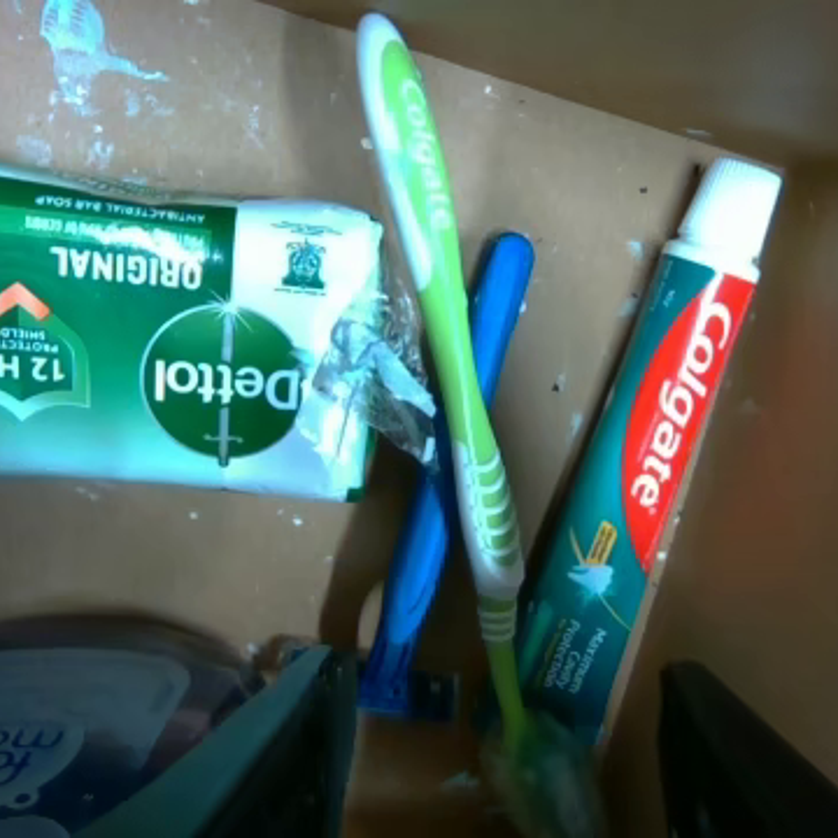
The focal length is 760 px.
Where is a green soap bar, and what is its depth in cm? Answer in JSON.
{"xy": [84, 327], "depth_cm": 12.6}
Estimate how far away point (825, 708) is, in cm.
13.6
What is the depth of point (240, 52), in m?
0.14
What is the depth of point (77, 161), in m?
0.14
